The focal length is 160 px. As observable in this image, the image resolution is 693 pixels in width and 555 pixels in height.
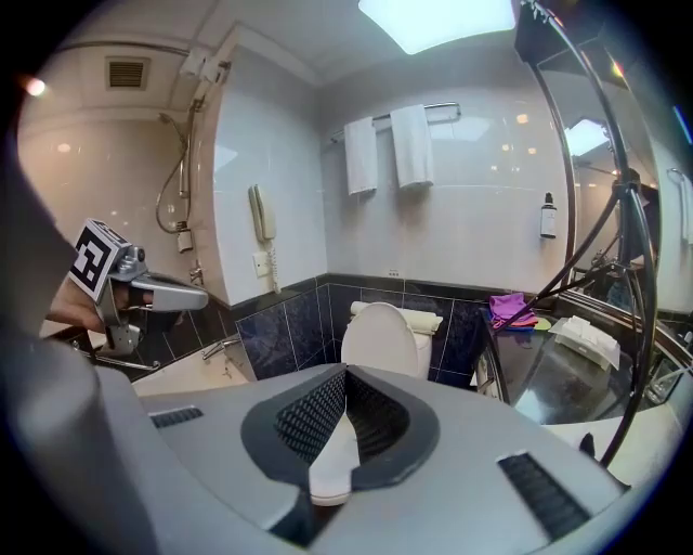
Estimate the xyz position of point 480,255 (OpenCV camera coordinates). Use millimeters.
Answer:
(525, -113, 539)

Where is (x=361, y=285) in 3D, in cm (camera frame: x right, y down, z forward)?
(7.4, 1.0, 87.5)

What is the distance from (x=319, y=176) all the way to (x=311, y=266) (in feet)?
1.673

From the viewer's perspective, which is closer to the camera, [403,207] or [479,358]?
[479,358]

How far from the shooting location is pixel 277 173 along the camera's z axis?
23.69 inches

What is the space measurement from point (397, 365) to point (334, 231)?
2.392ft

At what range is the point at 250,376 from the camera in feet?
2.201

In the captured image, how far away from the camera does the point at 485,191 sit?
0.462 metres

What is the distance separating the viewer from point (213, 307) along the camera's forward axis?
0.694 m

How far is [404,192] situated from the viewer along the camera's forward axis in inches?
24.81

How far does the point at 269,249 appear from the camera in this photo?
61.8 centimetres

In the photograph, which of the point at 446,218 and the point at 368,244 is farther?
the point at 368,244

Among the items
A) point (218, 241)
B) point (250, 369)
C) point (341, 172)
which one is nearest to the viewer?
point (218, 241)

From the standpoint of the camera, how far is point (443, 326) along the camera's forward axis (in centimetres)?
69.1

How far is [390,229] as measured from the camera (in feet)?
2.331

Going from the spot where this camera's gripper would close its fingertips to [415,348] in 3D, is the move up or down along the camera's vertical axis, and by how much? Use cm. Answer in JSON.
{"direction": "down", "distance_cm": 18.7}

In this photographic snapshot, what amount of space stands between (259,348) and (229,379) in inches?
19.57

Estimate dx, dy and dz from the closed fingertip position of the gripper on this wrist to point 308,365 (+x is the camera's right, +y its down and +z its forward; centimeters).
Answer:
(-22.9, 43.9, 80.5)

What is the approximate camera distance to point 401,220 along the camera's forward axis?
67.4 cm

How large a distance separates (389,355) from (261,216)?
0.733 metres

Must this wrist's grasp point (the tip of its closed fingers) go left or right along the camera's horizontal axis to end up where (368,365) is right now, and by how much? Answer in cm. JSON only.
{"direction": "right", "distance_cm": 10.1}

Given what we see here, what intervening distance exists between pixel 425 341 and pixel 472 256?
1.314ft

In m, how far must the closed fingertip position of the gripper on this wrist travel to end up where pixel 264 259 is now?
0.618

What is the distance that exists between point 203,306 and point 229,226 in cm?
43.8

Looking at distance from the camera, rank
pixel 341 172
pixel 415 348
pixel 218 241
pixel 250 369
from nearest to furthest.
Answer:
1. pixel 218 241
2. pixel 415 348
3. pixel 250 369
4. pixel 341 172

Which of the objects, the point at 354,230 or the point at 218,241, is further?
the point at 354,230

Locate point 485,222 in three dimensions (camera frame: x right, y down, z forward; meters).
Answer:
(0.529, -0.234, 0.496)
